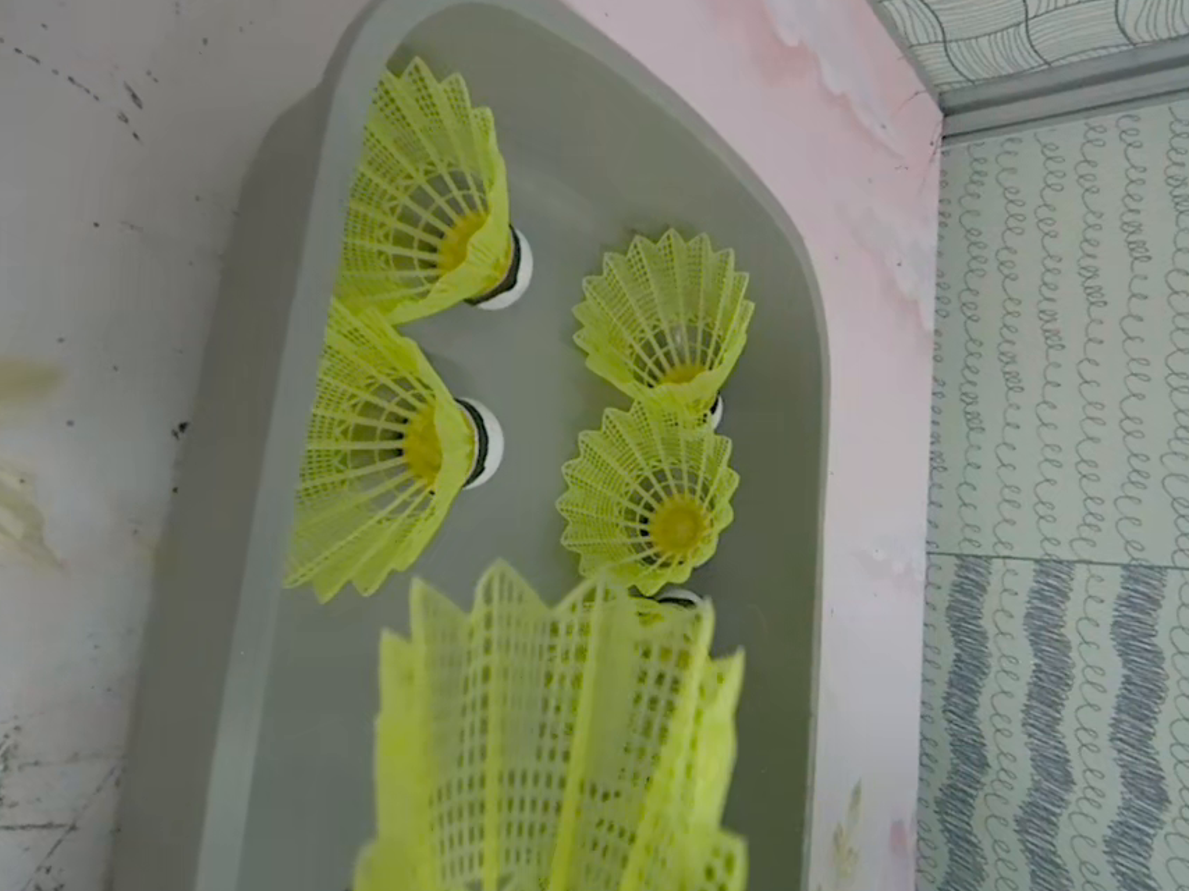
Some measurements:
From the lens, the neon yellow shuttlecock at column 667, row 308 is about 13.6 inches away.
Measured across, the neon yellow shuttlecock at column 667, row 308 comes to 2.5 inches.
